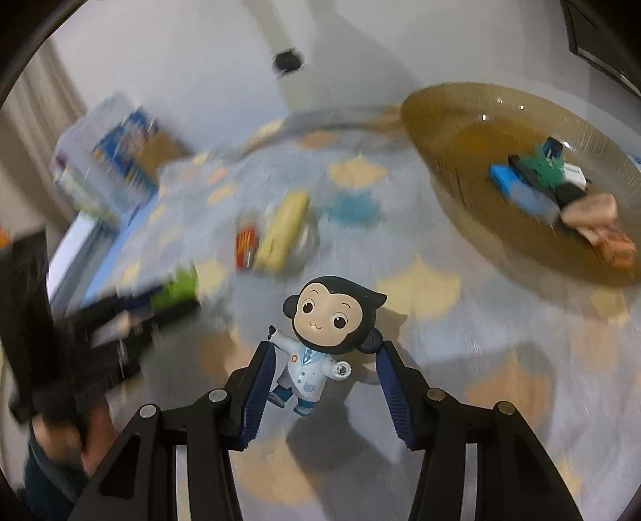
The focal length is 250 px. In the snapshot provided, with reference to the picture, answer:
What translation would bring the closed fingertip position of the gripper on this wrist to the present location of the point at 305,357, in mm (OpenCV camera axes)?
(-9, -1, -15)

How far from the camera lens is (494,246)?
0.148 meters

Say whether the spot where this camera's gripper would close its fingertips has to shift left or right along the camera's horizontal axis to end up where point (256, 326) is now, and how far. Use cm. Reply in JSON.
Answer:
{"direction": "left", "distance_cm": 5.0}

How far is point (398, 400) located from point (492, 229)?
10.4 centimetres

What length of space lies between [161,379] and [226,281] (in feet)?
0.368

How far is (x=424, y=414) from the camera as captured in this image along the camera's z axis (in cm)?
6.6

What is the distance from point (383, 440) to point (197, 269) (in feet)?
0.749

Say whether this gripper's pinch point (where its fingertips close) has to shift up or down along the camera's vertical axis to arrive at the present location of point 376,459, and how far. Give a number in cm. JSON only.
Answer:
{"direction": "down", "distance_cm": 5.8}

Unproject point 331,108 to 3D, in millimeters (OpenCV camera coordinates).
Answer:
(10, -215, 251)

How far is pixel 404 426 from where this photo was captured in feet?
0.224

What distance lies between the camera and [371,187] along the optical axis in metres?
0.220

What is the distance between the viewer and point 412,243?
0.173 metres

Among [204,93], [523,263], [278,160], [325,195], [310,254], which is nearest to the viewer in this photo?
[523,263]

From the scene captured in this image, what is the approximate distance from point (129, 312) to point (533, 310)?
294mm

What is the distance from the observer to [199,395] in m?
0.157

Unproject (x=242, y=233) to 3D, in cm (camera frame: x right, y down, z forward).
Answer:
(-7.7, -4.7, 22.6)

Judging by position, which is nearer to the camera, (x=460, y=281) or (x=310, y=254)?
(x=460, y=281)

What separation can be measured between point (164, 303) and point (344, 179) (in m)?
0.202

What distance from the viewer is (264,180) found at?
0.264 meters

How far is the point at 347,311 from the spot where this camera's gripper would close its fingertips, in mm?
36

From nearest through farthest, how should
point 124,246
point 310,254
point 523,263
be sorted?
point 523,263, point 310,254, point 124,246

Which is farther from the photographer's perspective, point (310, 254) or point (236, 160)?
point (236, 160)

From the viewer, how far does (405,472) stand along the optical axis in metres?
0.097

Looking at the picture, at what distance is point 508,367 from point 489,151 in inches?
8.28

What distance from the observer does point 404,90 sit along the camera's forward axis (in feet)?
0.850

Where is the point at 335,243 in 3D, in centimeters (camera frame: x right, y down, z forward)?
(1.0, -3.1, 19.5)

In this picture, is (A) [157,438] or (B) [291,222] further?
(B) [291,222]
